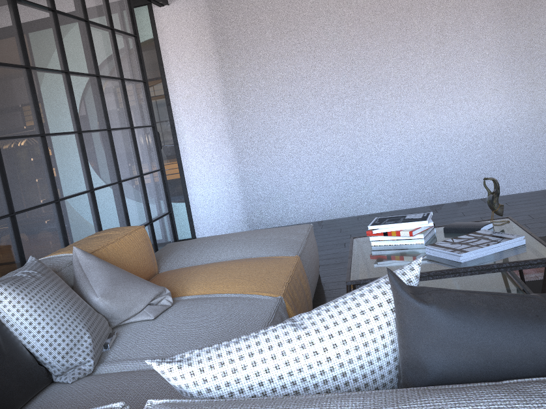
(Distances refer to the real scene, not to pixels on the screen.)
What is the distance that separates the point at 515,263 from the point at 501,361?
133 centimetres

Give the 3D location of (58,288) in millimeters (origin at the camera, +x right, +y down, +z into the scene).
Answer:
(-685, 269, 1833)

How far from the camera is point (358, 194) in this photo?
572 cm

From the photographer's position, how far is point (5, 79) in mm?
2918

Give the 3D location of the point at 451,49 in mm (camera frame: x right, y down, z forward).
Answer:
(1648, -1438, 5369)

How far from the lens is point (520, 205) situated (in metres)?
4.93

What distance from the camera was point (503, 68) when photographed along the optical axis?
5.33m

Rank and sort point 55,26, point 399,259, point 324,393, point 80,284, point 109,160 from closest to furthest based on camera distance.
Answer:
point 324,393, point 80,284, point 399,259, point 55,26, point 109,160

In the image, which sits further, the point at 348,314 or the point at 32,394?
the point at 32,394

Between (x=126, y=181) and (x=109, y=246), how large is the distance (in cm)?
163

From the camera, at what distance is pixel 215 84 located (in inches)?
227

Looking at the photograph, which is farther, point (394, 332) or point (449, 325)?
point (394, 332)

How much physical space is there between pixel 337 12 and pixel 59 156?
323 centimetres

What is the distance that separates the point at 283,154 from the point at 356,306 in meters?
4.87

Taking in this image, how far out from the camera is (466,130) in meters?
5.47

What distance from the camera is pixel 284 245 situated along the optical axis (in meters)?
3.20

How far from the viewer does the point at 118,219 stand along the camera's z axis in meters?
3.98

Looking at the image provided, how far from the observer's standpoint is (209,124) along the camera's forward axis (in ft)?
19.1

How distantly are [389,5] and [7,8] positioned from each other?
3.54m

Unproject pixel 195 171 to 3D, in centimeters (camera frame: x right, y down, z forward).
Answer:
(-80, -34, 594)

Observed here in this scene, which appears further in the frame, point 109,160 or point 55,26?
point 109,160

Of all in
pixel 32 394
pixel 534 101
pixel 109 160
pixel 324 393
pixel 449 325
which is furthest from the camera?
pixel 534 101

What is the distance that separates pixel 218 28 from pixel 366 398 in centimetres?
533
